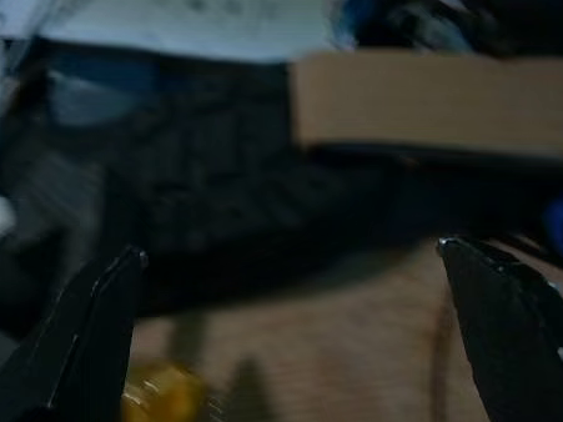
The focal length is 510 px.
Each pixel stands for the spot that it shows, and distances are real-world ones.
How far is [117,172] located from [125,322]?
81 millimetres

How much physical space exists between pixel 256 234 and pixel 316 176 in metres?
0.027

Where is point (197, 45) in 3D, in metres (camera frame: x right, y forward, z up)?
(-0.038, 0.222, 0.076)

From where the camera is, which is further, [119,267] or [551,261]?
[551,261]

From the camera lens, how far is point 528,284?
3.27 inches

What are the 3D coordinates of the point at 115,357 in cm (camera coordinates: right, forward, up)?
(-2.8, 8.4, -2.5)

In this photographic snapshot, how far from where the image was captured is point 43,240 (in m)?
0.143

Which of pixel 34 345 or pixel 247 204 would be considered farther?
pixel 247 204

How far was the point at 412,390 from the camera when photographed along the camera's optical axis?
0.477ft

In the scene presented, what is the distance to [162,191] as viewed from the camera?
16.1 cm

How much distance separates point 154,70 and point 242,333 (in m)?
0.129

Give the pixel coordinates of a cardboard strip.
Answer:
(463, 103)

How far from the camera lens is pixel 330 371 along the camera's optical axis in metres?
0.151

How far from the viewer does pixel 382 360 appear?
152 millimetres

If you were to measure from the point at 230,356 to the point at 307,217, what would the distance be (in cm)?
5.0

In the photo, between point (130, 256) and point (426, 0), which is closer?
point (130, 256)

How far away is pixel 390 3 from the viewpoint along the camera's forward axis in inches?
8.24

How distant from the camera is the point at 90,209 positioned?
0.465ft
